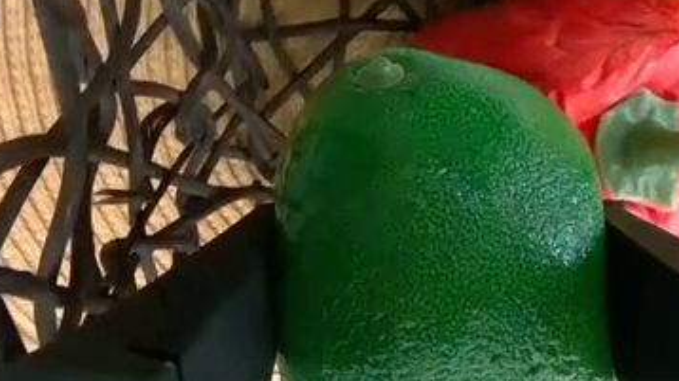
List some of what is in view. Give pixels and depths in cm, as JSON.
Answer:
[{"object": "green lime-like fruit", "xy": [444, 268], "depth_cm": 8.4}]

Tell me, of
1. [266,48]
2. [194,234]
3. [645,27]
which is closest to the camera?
[645,27]

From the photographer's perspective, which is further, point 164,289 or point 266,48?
point 266,48

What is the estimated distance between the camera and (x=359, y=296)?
0.086 meters

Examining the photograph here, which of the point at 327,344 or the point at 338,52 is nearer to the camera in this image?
the point at 327,344

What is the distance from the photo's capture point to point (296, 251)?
0.092 metres

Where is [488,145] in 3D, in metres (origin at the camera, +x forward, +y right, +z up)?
(0.087, 0.021, 0.007)

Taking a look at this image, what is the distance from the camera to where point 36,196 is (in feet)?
0.611

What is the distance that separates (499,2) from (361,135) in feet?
0.277

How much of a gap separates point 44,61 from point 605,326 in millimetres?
154

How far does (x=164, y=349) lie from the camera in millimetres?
64

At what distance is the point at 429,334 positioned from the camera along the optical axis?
8.4 cm

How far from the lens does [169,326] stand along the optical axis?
0.068 m

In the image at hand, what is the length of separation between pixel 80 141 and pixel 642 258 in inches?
3.36

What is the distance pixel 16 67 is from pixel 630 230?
0.157 m

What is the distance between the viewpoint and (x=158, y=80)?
17.5cm

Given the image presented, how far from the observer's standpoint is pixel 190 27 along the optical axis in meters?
0.171

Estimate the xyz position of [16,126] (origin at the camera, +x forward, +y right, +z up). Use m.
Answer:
(0.177, -0.089, 0.018)
